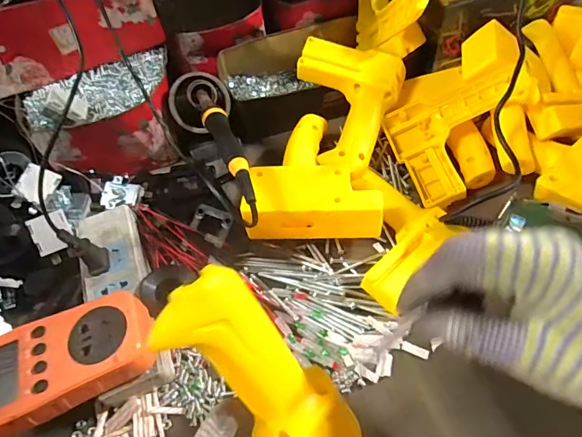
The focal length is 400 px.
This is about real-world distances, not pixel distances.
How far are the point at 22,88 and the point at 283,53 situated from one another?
0.305 meters

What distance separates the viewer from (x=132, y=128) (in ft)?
1.431

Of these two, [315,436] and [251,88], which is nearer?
[315,436]

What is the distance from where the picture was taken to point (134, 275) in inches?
14.35

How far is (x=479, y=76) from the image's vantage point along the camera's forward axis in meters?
0.406

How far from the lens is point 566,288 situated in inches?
6.92

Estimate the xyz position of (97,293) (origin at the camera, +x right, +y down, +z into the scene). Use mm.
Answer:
(-169, 66, 360)

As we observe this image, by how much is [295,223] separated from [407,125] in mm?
177

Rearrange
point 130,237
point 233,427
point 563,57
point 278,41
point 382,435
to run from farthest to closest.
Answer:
point 278,41, point 563,57, point 130,237, point 382,435, point 233,427

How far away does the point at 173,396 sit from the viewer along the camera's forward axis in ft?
1.065

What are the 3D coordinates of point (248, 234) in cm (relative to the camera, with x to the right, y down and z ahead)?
(-4.0, 1.5, 38.5)

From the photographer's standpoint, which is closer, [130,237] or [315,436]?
[315,436]

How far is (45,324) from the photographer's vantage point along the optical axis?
307 mm

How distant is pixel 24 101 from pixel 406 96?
0.425 metres

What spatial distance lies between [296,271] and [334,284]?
3.9 centimetres

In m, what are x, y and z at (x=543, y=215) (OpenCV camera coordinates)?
(0.210, -0.002, 0.320)

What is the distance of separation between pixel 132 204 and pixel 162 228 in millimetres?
45

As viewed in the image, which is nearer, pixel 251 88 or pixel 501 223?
pixel 501 223

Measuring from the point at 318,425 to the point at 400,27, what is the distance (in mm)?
398

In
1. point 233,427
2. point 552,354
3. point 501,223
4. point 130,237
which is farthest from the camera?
point 130,237

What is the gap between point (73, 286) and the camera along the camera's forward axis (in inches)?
14.70

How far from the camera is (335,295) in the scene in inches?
14.07

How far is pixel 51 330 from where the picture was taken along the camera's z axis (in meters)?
0.304
